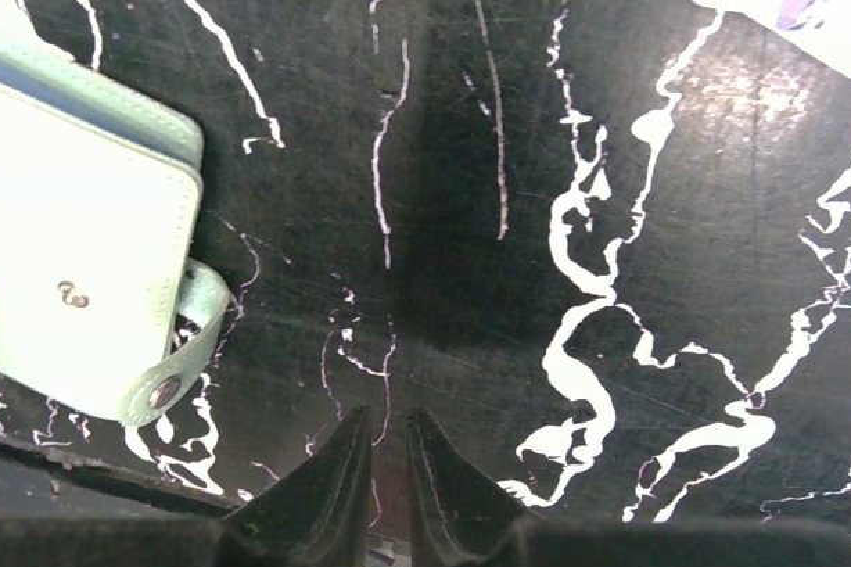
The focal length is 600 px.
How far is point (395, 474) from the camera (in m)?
0.210
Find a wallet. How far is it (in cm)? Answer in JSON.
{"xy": [45, 155], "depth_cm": 13.3}
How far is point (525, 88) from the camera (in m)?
0.118
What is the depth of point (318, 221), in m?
0.150
